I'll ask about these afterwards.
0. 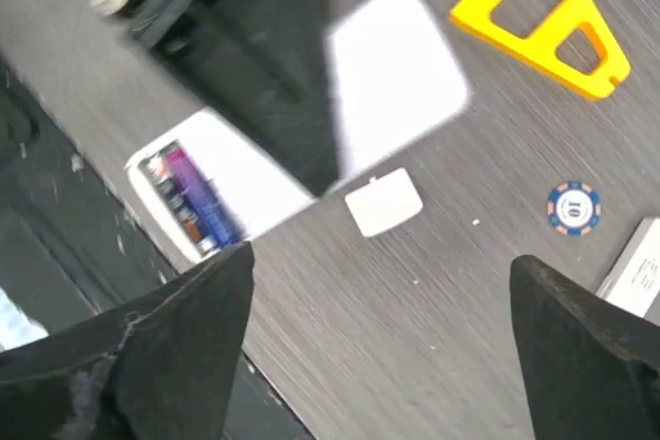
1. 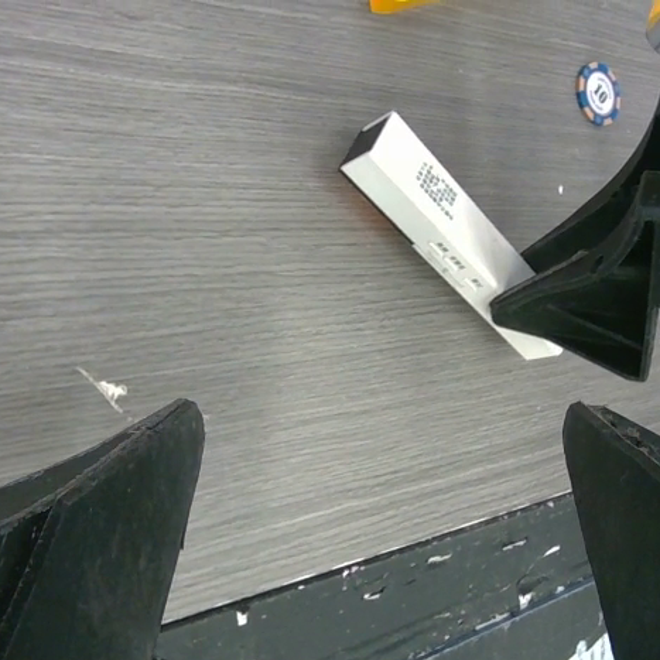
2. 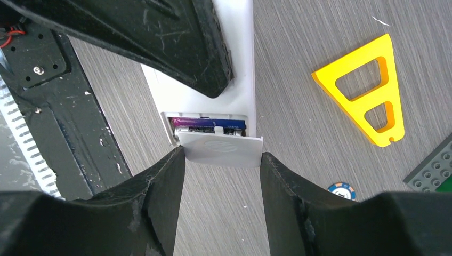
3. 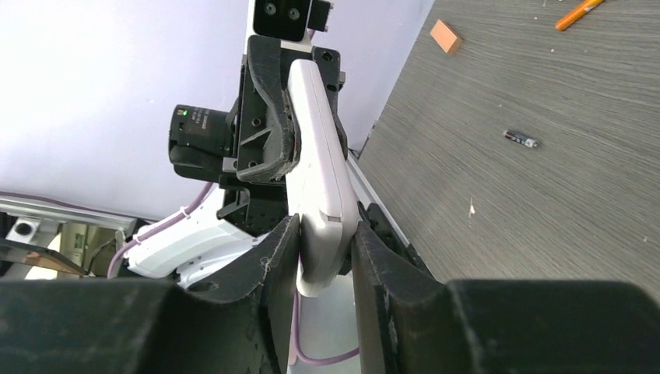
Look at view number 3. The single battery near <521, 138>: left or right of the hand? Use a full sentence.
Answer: The side of the gripper that the single battery near <521, 138> is on is the right.
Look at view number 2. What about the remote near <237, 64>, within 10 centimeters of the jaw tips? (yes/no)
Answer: yes
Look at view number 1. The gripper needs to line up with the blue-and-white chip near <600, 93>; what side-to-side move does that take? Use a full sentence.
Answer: To line the gripper up with the blue-and-white chip near <600, 93>, it needs to move 13.0 centimeters to the right.
